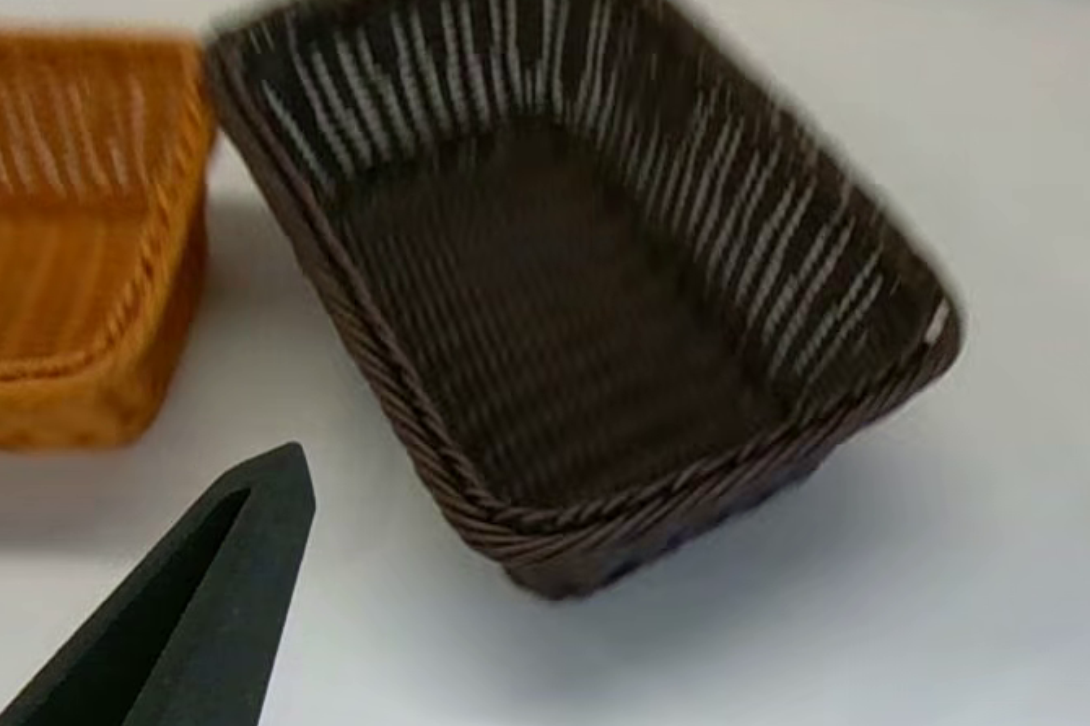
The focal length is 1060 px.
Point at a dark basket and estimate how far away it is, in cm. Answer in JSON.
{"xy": [640, 308], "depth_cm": 55.7}
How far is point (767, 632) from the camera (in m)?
0.49
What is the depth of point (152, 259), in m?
0.48
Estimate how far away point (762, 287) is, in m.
0.52
